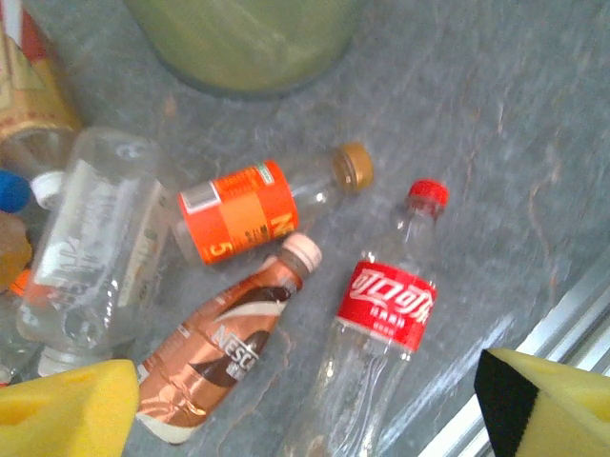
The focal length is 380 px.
**how much distance between gripper fingers and the orange-labelled bottle at (243, 214)
(in inches)**
7.0 inches.

**what sideways move puts the gripper in line with the brown bottle at (229, 343) in inches?**
Left: 1.9 inches.

**How far must the jaws travel forward to reach the level of the red-labelled bottle at (386, 304) in inches?**
5.3 inches.

**Right or left: which way to slide the gripper toward the red-labelled bottle at (386, 304)?**
Right.

**How far ahead along the tool axis is the brown bottle at (229, 343) from the TCP in inches?**
4.6 inches.

